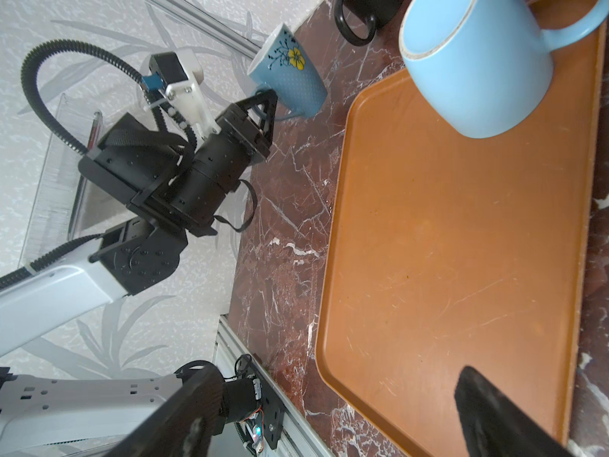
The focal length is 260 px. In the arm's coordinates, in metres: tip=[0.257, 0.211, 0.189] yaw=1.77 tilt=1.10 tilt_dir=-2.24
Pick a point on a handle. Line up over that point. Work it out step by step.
Handle: pixel (560, 37)
Going straight down, the gripper lands at: (509, 340)
Offset right in the picture ≈ 0.074 m
Offset up in the picture ≈ 0.197 m
Picture right, in the arm's axes = (cos(yaw), sin(yaw)) = (cos(1.77), sin(1.77)) = (-0.198, 0.980)
Picture up, in the arm's axes = (-sin(yaw), cos(yaw)) = (-0.980, -0.198)
Move = offset right * picture right + offset up * picture up = 0.074 * (-0.198, 0.980) + 0.197 * (-0.980, -0.198) = (-0.208, 0.034) m
Target = tip + move = (0.257, 0.211) + (-0.208, 0.034) = (0.049, 0.245) m
Distance to move = sqrt((-0.208)^2 + 0.034^2) = 0.211 m
Lined up before the move (within 0.02 m)? 0.211 >= 0.02, so no
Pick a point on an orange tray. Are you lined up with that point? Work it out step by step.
Orange tray: pixel (456, 264)
Going straight down, the gripper lands at: (509, 340)
Offset right in the picture ≈ -0.032 m
Offset up in the picture ≈ 0.059 m
Picture right, in the arm's axes = (cos(yaw), sin(yaw)) = (cos(1.77), sin(1.77)) = (-0.198, 0.980)
Picture up, in the arm's axes = (-sin(yaw), cos(yaw)) = (-0.980, -0.198)
Move = offset right * picture right + offset up * picture up = -0.032 * (-0.198, 0.980) + 0.059 * (-0.980, -0.198) = (-0.051, -0.043) m
Target = tip + move = (0.257, 0.211) + (-0.051, -0.043) = (0.206, 0.168) m
Distance to move = sqrt((-0.051)^2 + (-0.043)^2) = 0.067 m
Lined up (within 0.02 m)? 0.067 >= 0.02, so no
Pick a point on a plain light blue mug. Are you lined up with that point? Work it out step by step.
Plain light blue mug: pixel (477, 48)
Going straight down, the gripper lands at: (509, 340)
Offset right in the picture ≈ 0.042 m (measured in the arm's xy plane; from this camera angle, the point appears left of the landing spot)
Offset up in the picture ≈ 0.168 m
Picture right, in the arm's axes = (cos(yaw), sin(yaw)) = (cos(1.77), sin(1.77)) = (-0.198, 0.980)
Picture up, in the arm's axes = (-sin(yaw), cos(yaw)) = (-0.980, -0.198)
Move = offset right * picture right + offset up * picture up = 0.042 * (-0.198, 0.980) + 0.168 * (-0.980, -0.198) = (-0.173, 0.008) m
Target = tip + move = (0.257, 0.211) + (-0.173, 0.008) = (0.084, 0.219) m
Distance to move = sqrt((-0.173)^2 + 0.008^2) = 0.173 m
Lined up (within 0.02 m)? 0.173 >= 0.02, so no
